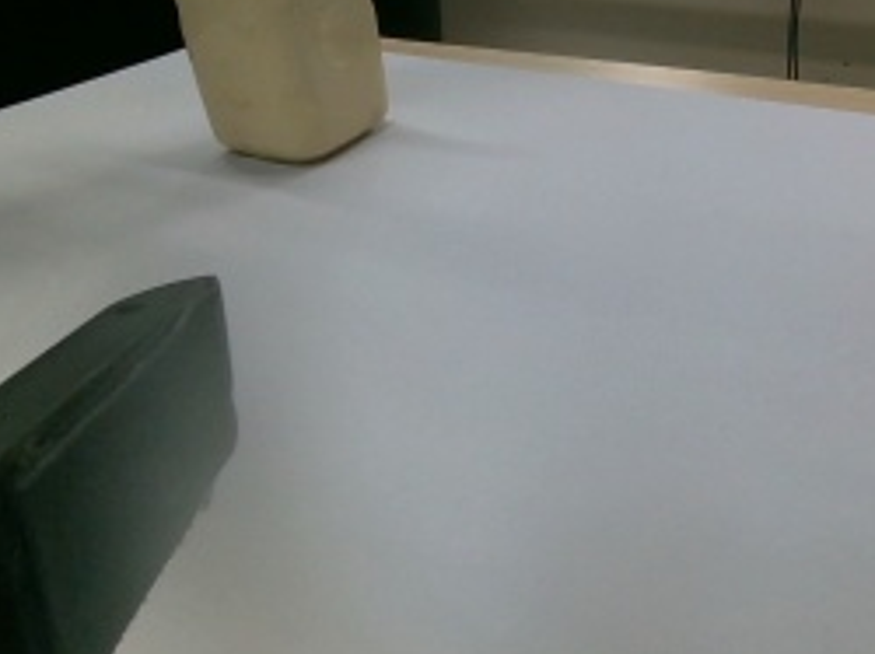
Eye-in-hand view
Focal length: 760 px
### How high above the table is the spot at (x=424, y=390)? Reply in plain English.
Its height is 0.000 m.

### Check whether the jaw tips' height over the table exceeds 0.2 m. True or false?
false

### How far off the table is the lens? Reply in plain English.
The camera is at 0.156 m.

